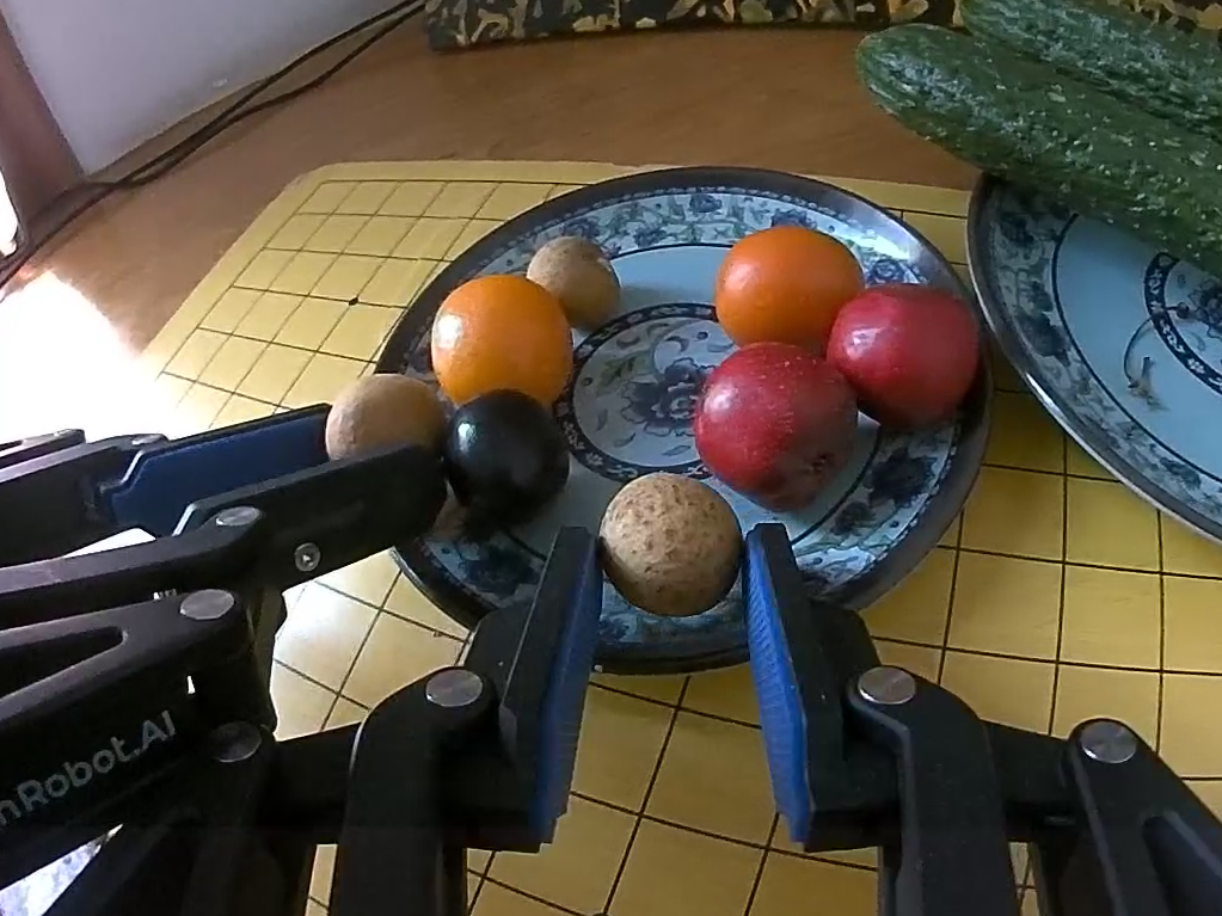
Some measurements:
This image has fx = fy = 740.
Question: What distance is the round tan speckled fruit near x=670, y=535 from the camera at?
Answer: 11.3 cm

Question: Does the round tan speckled fruit near x=670, y=535 fit in 4.3 cm of space side to side? Answer yes or no.
Answer: Yes

Question: How far is the blue-patterned plate near x=663, y=227 from where the picture was taken?
Answer: 21.5 cm

